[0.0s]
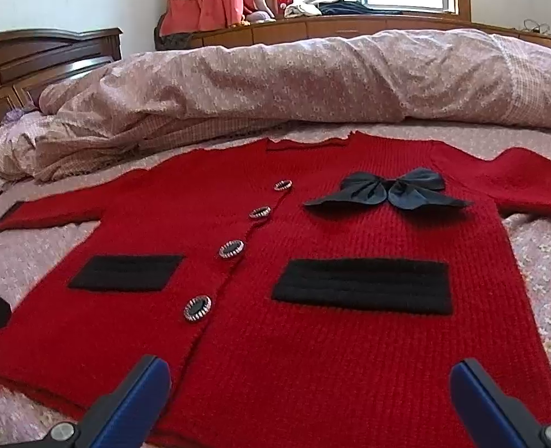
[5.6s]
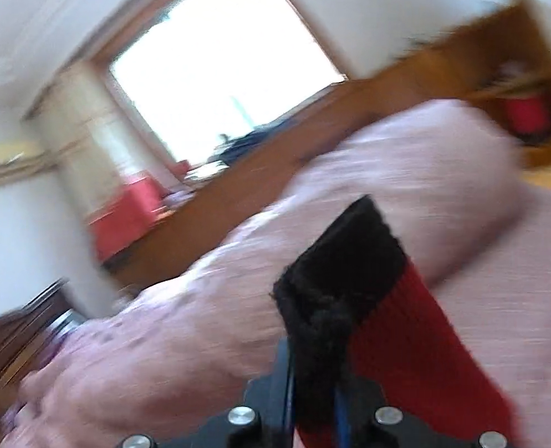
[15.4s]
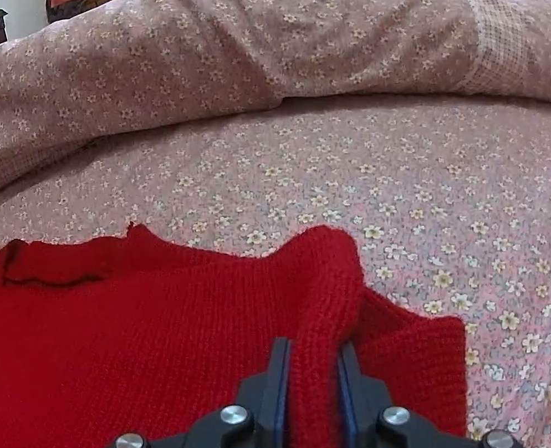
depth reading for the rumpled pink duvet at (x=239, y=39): 28.0 cm
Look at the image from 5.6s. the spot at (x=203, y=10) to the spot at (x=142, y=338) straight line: 266.5 cm
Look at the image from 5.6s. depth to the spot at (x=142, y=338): 58.0 cm
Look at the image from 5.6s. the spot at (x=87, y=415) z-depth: 48.2 cm
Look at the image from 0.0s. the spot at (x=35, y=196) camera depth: 61.6 cm
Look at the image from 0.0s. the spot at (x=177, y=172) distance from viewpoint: 48.7 cm
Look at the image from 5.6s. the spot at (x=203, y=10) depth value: 234.2 cm
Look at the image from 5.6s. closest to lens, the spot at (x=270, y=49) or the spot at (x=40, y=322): the spot at (x=40, y=322)
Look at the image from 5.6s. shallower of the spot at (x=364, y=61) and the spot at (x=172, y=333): the spot at (x=172, y=333)
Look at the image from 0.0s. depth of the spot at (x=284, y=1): 230.2 cm
